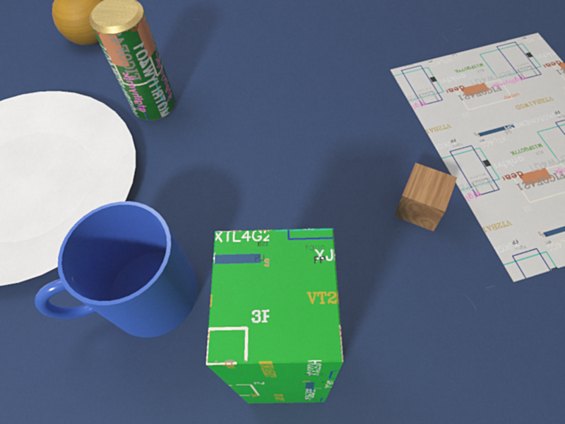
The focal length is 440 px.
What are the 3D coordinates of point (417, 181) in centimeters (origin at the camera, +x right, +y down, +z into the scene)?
(13.3, -3.0, 43.0)

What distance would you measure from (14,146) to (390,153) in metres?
0.439

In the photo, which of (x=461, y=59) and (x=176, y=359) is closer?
(x=176, y=359)

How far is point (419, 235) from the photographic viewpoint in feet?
1.471

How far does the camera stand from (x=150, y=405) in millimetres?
381

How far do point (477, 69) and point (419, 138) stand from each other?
0.139 meters

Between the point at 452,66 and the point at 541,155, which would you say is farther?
the point at 452,66

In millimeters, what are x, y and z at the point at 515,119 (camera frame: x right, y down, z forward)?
(273, -108, 515)

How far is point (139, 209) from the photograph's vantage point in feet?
1.194

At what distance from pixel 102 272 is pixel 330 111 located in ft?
1.026

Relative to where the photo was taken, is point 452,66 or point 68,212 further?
point 452,66

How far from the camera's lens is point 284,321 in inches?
8.58

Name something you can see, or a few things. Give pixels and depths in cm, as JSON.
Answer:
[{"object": "cube", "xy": [425, 196], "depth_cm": 42.2}, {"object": "mug", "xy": [121, 268], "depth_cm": 43.6}, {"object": "can", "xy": [133, 56], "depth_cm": 44.7}]

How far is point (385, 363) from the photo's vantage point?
390 mm

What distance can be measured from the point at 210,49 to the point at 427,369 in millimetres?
470

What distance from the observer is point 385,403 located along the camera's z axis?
0.375 meters

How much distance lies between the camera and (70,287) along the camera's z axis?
327mm

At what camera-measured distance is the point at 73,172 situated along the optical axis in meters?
0.497
